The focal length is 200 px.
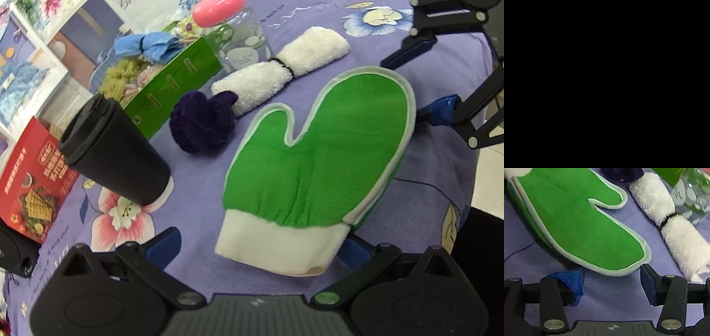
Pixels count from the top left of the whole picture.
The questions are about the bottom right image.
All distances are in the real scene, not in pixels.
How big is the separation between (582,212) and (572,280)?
97mm

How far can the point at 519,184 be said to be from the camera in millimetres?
158

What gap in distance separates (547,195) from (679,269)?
169mm

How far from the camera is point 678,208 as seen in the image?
10.65 inches

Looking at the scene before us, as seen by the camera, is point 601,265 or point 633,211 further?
point 633,211

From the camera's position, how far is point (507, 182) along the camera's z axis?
0.159 metres

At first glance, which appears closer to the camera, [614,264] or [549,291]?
[549,291]

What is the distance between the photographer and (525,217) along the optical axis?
177mm

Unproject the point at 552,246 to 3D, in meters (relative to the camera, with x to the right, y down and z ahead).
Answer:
(-0.044, -0.003, 0.160)

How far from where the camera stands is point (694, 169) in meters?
0.240

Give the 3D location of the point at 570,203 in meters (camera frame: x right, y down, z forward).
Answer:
(-0.036, -0.047, 0.190)

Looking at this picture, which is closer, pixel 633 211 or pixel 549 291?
pixel 549 291

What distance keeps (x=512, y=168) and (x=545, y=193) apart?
0.176 ft

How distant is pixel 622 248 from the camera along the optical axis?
0.569ft

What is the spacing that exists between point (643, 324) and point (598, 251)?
11.2cm

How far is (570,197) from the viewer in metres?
0.196

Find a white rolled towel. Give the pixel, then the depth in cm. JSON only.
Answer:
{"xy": [670, 220], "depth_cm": 24.5}

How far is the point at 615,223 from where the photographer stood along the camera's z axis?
0.627 feet
